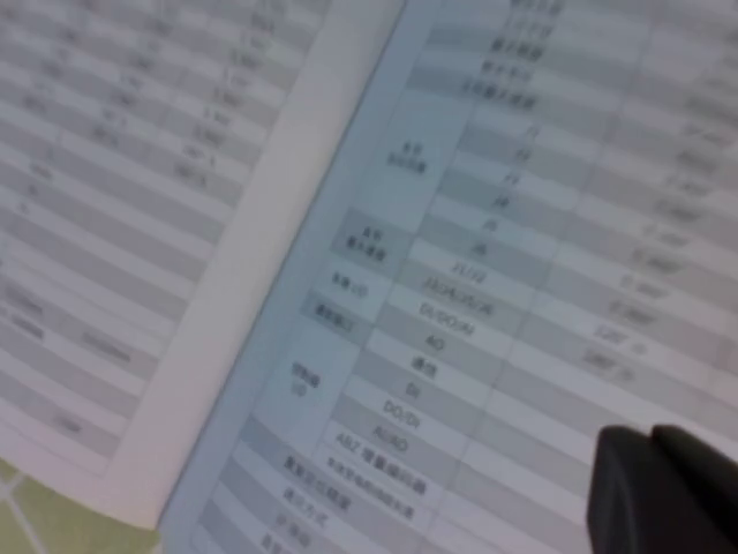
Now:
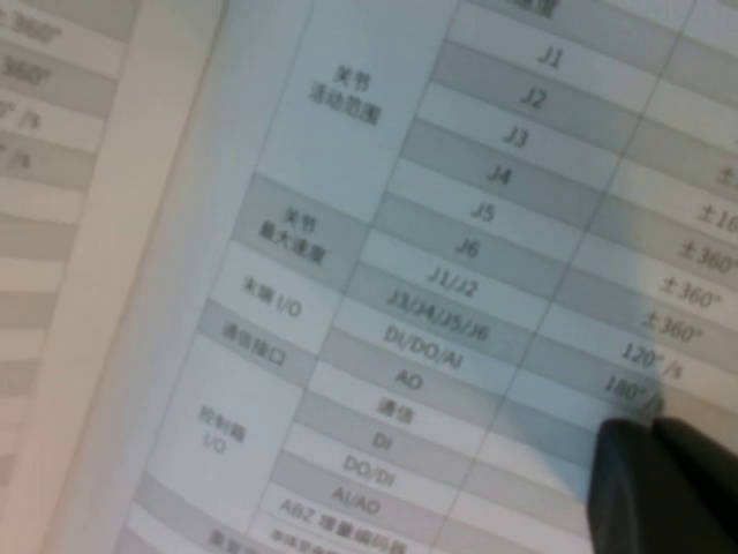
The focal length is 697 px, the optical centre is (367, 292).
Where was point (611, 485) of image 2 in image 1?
on the gripper
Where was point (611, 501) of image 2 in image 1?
on the gripper
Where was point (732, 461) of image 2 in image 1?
on the gripper
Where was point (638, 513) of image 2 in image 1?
on the gripper
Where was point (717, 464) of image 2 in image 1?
on the gripper
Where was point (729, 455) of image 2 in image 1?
on the gripper
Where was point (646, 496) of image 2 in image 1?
on the gripper
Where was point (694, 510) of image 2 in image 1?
on the gripper
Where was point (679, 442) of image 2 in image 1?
on the gripper
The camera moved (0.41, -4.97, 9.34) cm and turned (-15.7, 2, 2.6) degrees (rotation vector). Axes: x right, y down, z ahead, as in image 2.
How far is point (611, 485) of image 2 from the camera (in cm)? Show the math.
Same point in image 1: it moves with the camera, so can't triangulate
Depth ≈ 10.6 cm
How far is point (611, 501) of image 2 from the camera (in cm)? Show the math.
Same point in image 1: it moves with the camera, so can't triangulate
Depth ≈ 10.6 cm
